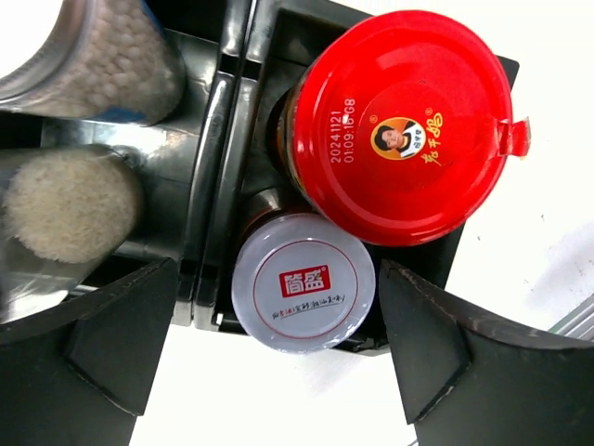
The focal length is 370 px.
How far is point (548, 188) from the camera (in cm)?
26.0
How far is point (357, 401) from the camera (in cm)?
28.2
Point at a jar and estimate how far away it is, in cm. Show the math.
Location: (399, 134)
Opposite edges: (319, 211), (485, 45)
Size in pixels = sqrt((485 - 319)^2 + (211 - 45)^2) = 235 px
Actual size: about 6.4 cm
Distance from the camera = focal length * actual size / size in pixels = 370 * 6.4 / 235 = 10.1 cm
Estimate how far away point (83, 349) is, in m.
0.083
